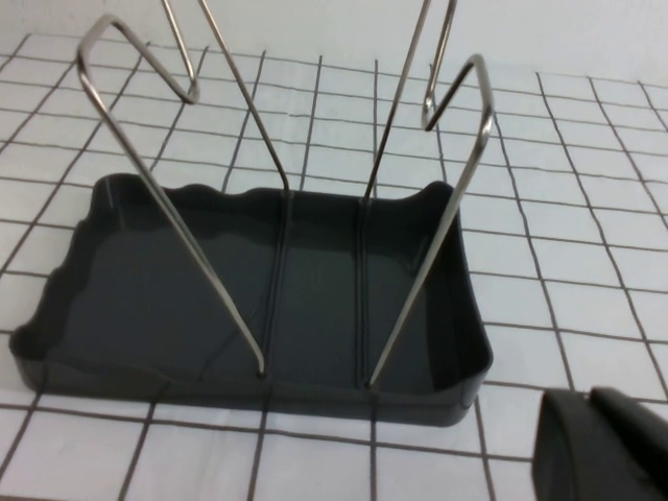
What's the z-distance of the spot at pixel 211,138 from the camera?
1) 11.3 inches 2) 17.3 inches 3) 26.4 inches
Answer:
2
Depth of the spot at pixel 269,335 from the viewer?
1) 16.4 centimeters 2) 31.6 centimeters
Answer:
2
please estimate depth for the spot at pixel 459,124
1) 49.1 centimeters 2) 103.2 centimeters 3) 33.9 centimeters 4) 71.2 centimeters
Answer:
1
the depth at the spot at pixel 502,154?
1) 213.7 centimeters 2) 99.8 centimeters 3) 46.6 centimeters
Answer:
3
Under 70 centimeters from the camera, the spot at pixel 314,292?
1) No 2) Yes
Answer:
2
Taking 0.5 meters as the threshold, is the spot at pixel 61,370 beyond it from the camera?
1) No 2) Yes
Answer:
1
